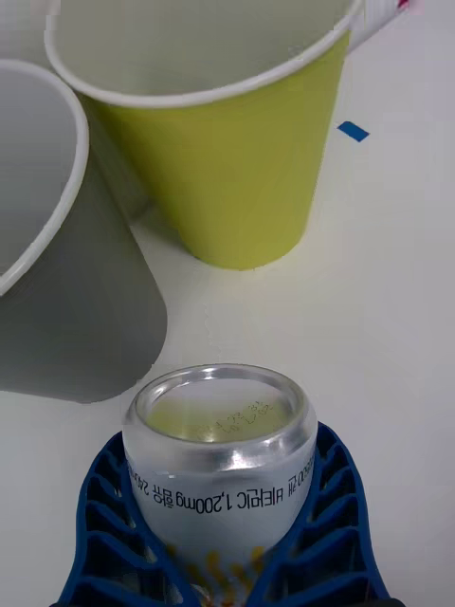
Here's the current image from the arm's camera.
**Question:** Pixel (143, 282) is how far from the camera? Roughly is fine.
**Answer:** 316 mm

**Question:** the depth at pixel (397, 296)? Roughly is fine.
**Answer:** 353 mm

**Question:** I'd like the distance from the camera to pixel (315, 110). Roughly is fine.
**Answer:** 225 mm

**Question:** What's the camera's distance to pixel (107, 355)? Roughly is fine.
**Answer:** 294 mm

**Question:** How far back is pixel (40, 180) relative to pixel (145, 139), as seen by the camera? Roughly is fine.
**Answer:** 64 mm

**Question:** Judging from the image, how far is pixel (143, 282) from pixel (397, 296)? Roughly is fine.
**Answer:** 236 mm

